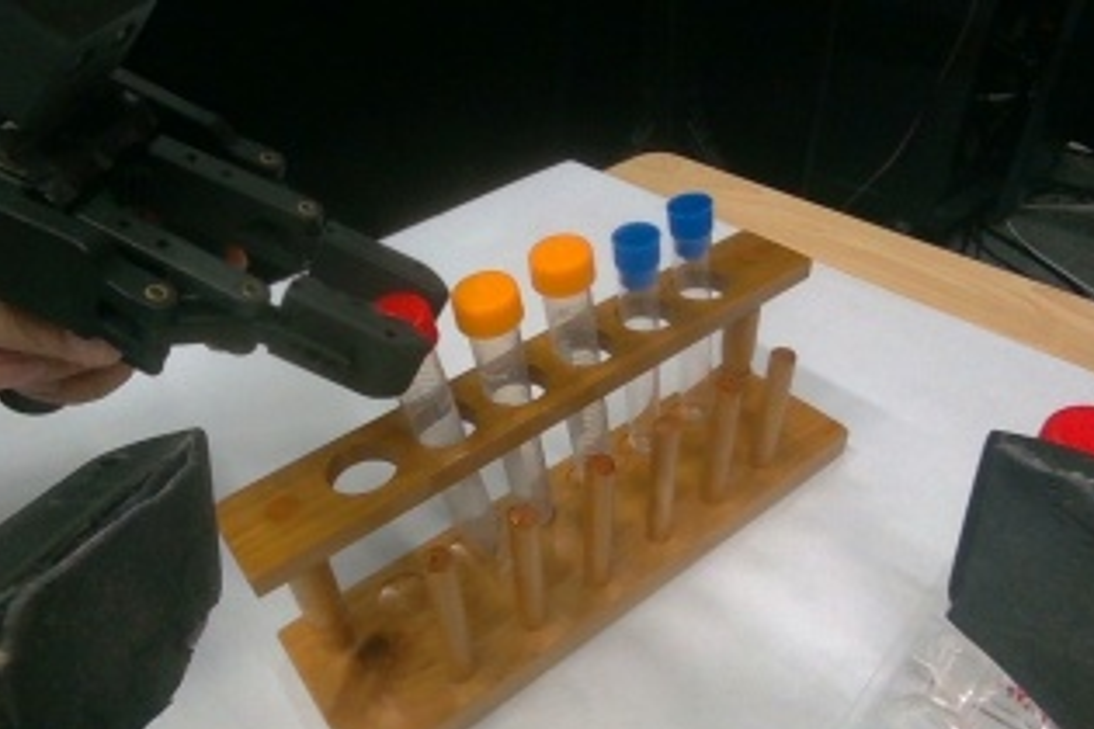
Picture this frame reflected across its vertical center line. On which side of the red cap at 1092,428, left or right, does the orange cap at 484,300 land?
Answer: Right.
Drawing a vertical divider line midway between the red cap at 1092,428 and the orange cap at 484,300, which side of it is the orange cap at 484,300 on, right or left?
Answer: Left.
